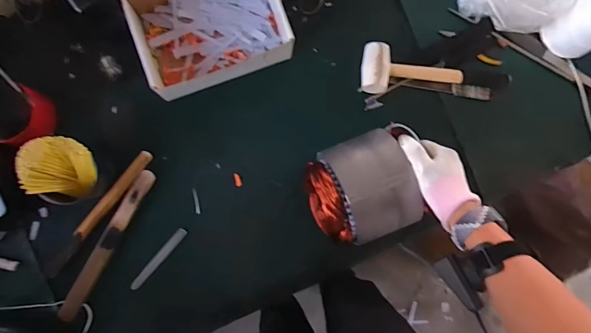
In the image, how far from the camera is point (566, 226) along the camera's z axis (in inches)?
45.53

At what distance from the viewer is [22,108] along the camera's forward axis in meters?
0.688

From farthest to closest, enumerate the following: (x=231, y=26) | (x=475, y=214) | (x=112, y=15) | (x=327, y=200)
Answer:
(x=231, y=26)
(x=112, y=15)
(x=327, y=200)
(x=475, y=214)

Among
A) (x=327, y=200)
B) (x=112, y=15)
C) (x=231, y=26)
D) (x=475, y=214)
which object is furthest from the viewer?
(x=231, y=26)

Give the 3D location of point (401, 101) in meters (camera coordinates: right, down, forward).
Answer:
(0.192, -0.118, 0.699)

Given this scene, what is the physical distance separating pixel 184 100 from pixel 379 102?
13.55 inches

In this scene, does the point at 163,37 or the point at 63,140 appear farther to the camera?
the point at 163,37

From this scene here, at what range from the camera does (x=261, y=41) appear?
666mm

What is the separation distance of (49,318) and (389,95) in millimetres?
712

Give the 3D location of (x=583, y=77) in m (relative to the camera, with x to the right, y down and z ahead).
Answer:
(0.527, -0.163, 0.719)

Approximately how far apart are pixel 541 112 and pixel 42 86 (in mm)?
874

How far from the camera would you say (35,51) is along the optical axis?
23.76 inches

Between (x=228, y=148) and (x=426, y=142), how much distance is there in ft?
1.077

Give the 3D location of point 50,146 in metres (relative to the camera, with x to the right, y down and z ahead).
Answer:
(-0.371, -0.030, 0.553)

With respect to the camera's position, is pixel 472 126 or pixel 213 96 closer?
pixel 213 96

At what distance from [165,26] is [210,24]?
0.082 m

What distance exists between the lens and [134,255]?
634 mm

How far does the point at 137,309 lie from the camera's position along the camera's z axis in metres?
0.631

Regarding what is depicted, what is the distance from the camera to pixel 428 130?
0.717m

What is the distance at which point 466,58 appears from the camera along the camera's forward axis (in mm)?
693

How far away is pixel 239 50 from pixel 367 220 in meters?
0.370

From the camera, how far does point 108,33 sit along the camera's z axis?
2.044ft

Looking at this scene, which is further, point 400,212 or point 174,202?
point 174,202
